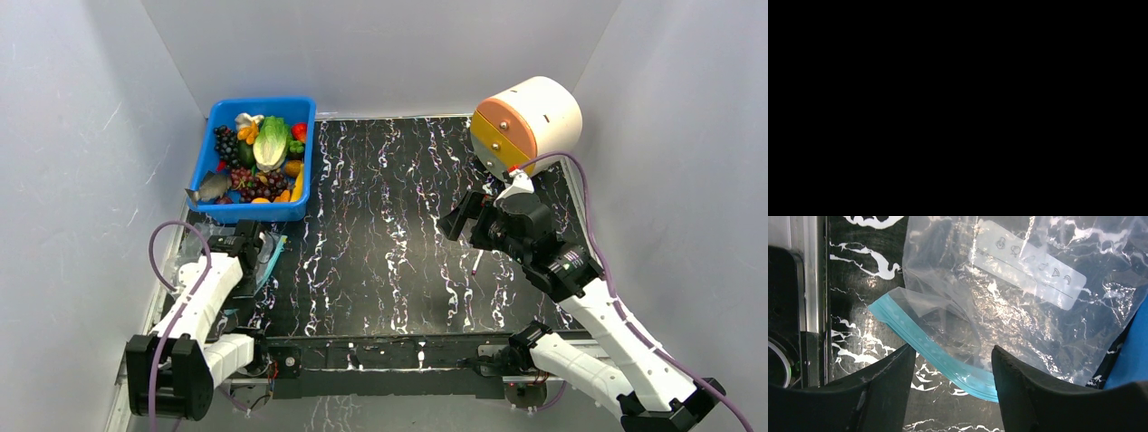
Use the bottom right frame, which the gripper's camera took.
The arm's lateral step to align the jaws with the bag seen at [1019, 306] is 0.067 m to the right.
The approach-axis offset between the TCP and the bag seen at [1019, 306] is 0.061 m.
